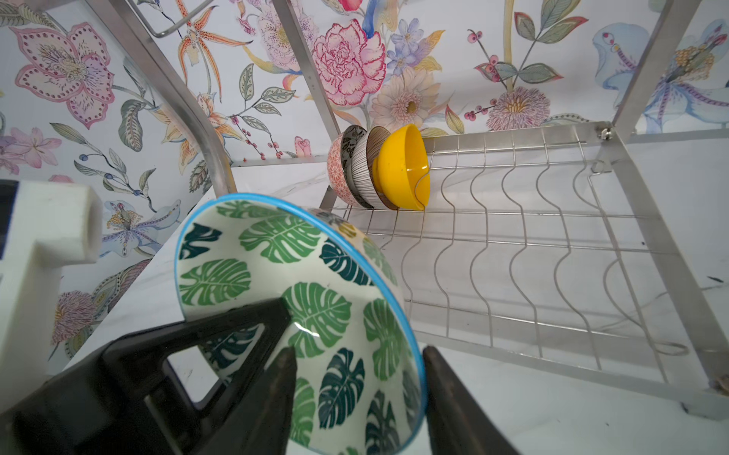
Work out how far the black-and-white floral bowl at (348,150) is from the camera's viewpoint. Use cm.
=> The depth is 34.7 cm.
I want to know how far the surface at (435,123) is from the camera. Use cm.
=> About 48.5 cm from the camera.
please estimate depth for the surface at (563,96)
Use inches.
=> Its depth is about 15.8 in.
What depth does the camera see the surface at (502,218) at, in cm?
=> It's roughly 35.2 cm from the lens.
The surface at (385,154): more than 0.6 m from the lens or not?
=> No
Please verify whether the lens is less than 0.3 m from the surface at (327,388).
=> Yes
